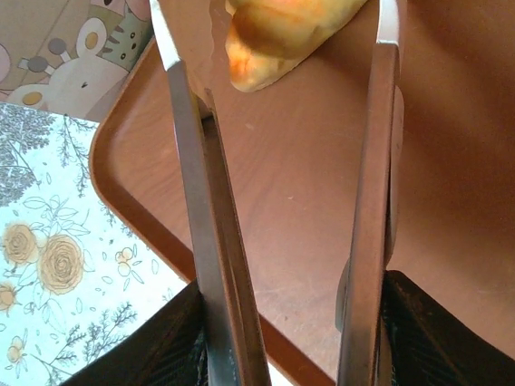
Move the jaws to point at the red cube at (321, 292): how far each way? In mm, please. Not in frame
Where in the image do you see the tray, and how far from the camera (in mm)? (471, 132), 162mm
Give the pixel coordinates of the croissant. (290, 5)
